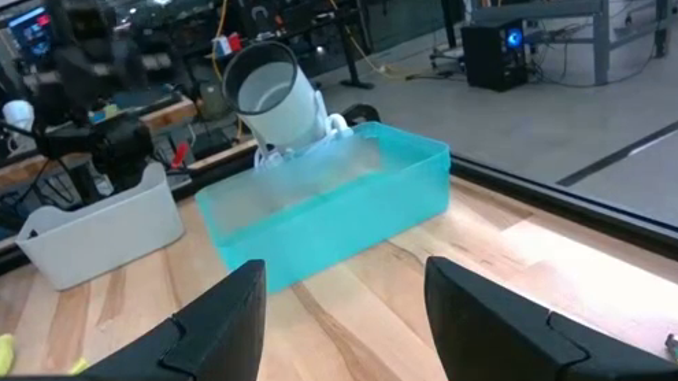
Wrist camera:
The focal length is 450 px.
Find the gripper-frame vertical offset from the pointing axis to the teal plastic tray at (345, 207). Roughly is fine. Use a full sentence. For the arm to point straight at the teal plastic tray at (345, 207), its up/down shift in the gripper's own frame is 9 cm down.
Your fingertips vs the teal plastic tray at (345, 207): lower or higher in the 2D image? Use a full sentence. The fingertips are lower in the 2D image.
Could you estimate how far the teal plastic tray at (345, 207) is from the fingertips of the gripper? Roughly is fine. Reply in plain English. Straight-line range from the fingertips to the teal plastic tray: 31 cm.
